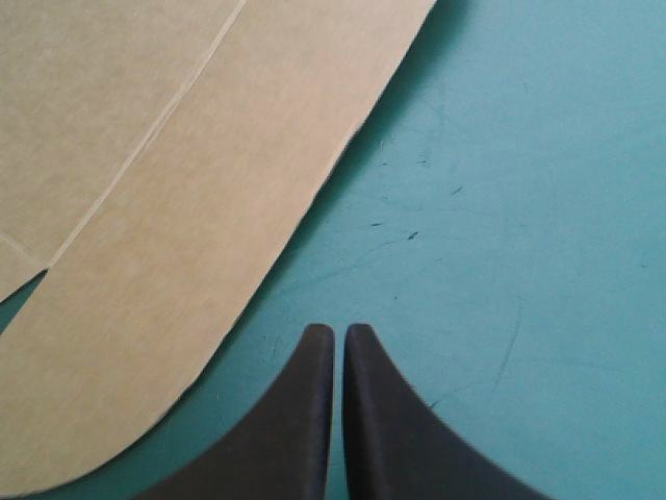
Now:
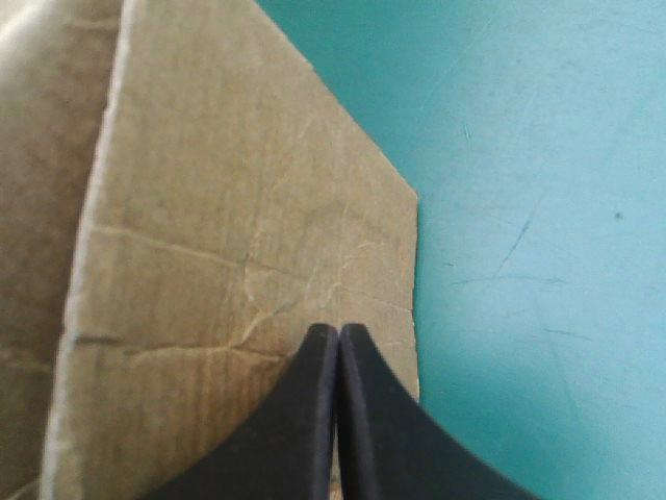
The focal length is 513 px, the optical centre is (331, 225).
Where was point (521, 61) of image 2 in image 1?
out of view
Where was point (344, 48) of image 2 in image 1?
out of view
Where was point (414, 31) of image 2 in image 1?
out of view
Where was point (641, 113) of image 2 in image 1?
out of view
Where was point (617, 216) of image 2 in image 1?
out of view
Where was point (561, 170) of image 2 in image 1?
out of view
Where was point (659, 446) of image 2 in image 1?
[492, 72]
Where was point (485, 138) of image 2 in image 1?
out of view
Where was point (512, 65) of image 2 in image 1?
out of view
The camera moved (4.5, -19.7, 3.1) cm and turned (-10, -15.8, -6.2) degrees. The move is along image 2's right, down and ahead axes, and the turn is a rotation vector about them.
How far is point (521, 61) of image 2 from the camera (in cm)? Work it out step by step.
In image 1: out of view, so can't triangulate
Estimated depth ≈ 25.0 cm
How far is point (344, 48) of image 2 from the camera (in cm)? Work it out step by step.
In image 1: out of view, so can't triangulate
Estimated depth ≈ 28.3 cm
